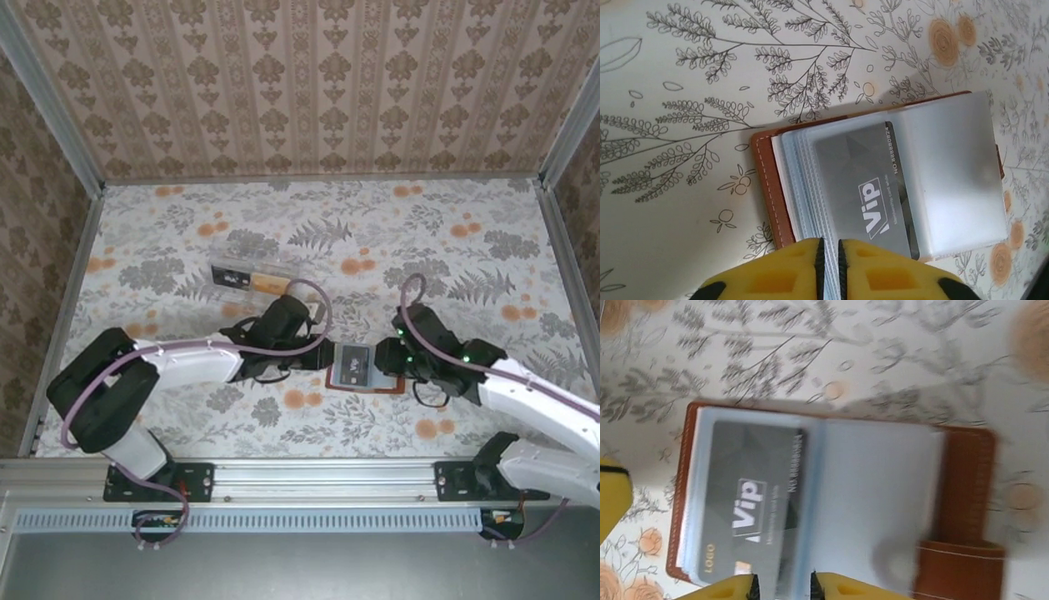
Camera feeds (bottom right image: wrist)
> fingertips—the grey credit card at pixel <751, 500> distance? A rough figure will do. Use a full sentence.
Measured from the fingertips, the grey credit card at pixel <751, 500> is 9 cm away.
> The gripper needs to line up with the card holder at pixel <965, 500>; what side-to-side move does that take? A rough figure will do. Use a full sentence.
Compared with the fingertips, the card holder at pixel <965, 500> sits off to the side by 8 cm right.
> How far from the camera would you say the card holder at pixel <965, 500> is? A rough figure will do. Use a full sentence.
From the lens, the card holder at pixel <965, 500> is about 15 cm away.
